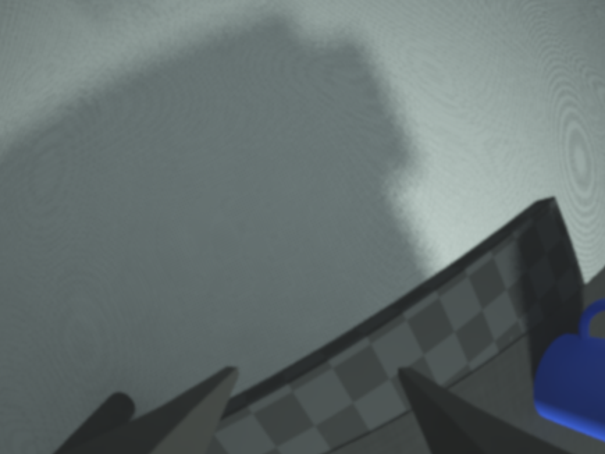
Prompt: How far apart sideways are the gripper tips and pixel (522, 361), and in what direction?
Response: right 6.6 in

Prompt: Robot, how far forward along the gripper's pointing direction is pixel (522, 361) from your fingertips?
Response: 3.9 in

Prompt: Camera frame question: should the TCP go up or down to point at pixel (522, 361)?
Response: down

